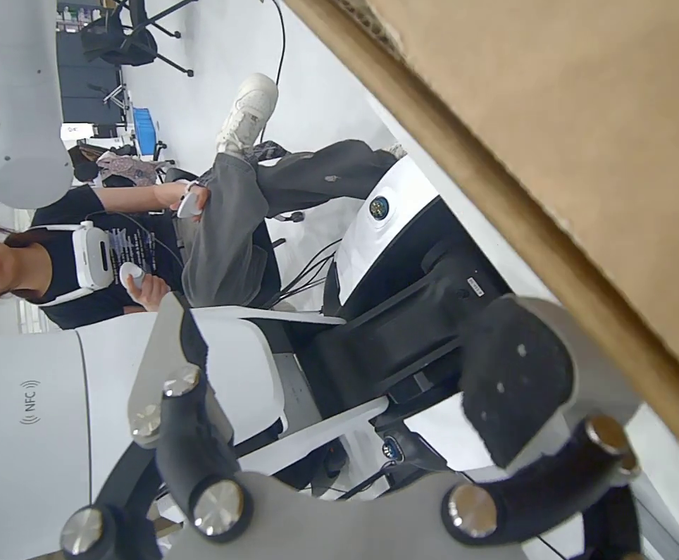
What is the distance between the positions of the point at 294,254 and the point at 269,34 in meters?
1.085

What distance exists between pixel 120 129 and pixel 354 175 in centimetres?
432.3

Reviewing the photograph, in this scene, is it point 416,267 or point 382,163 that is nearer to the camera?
point 416,267

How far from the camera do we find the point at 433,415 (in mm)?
684

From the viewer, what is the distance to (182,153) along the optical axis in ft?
9.755

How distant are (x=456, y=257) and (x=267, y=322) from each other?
0.408m

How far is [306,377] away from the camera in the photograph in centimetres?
71.4

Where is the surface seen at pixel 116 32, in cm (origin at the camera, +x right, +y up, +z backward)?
(-168.0, 185.0, -246.7)

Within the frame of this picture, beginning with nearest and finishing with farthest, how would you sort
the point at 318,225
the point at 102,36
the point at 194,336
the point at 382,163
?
the point at 194,336
the point at 382,163
the point at 318,225
the point at 102,36

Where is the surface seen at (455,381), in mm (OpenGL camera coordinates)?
(243, -217, -692)

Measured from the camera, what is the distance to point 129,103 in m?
3.857

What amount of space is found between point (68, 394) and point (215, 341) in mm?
138

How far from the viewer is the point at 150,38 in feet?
8.516

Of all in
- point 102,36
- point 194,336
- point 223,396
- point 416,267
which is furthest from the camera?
point 102,36

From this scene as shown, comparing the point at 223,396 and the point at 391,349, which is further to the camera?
the point at 391,349

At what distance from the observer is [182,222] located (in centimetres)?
98.8

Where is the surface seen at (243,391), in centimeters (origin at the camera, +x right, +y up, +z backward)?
(-10.7, -12.4, -37.9)

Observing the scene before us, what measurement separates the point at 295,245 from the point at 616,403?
1.731 m

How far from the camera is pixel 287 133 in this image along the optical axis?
164.8 centimetres

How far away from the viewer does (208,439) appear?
0.073m

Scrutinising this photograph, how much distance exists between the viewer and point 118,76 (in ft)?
12.352

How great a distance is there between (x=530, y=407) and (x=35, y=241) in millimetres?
1148

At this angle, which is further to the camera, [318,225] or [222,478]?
[318,225]
